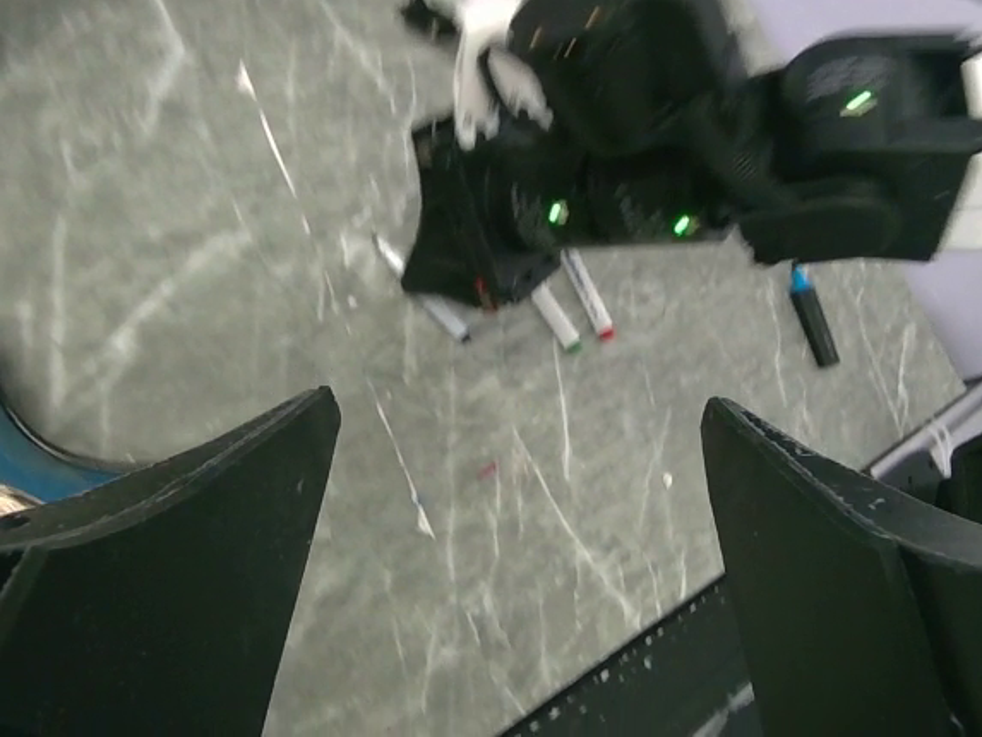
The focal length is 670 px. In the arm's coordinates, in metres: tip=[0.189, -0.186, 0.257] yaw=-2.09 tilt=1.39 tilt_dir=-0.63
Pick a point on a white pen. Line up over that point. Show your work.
White pen: pixel (443, 316)
Spot straight below the gripper: (298, 556)
Gap right in the picture ≈ 0.062 m
Gap up in the picture ≈ 0.153 m
Picture right, in the arm's axes = (cos(yaw), sin(yaw)) = (cos(-2.09), sin(-2.09)) = (-0.496, -0.868)
Picture up, in the arm's axes = (-sin(yaw), cos(yaw)) = (0.868, -0.496)
Move = gap right × picture right + gap up × picture up = 0.062 × (-0.496, -0.868) + 0.153 × (0.868, -0.496) = (0.102, -0.130) m
Goal = tip + move = (0.189, -0.186) + (0.102, -0.130) = (0.291, -0.316) m
Length of the move = √(0.102² + (-0.130)²) = 0.165 m
Lined up before the move (within 0.02 m)? 0.165 ≥ 0.02, so no
